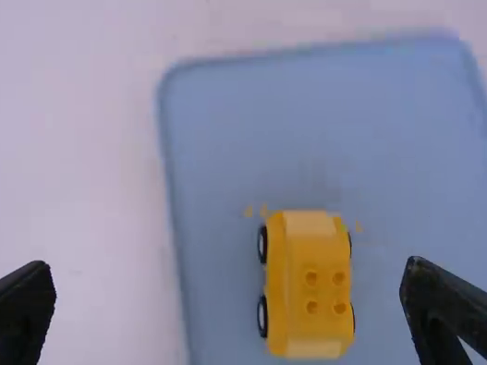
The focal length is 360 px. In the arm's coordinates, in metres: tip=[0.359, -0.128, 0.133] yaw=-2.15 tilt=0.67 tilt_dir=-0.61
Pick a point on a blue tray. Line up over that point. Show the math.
Blue tray: pixel (213, 143)
Where the gripper would land: (221, 247)
Gap right in the picture: about -0.005 m
Gap up in the picture: about 0.079 m
Picture right, in the arm's axes = (cos(yaw), sin(yaw)) = (cos(-2.15), sin(-2.15)) = (-0.547, -0.837)
Picture up, in the arm's axes = (-sin(yaw), cos(yaw)) = (0.837, -0.547)
Move = gap right * picture right + gap up * picture up = -0.005 * (-0.547, -0.837) + 0.079 * (0.837, -0.547) = (0.069, -0.039) m
Target = tip + move = (0.359, -0.128) + (0.069, -0.039) = (0.428, -0.167) m
Length of the move = sqrt(0.069^2 + (-0.039)^2) = 0.079 m
Already lined up (within 0.02 m)? 0.079 >= 0.02, so no
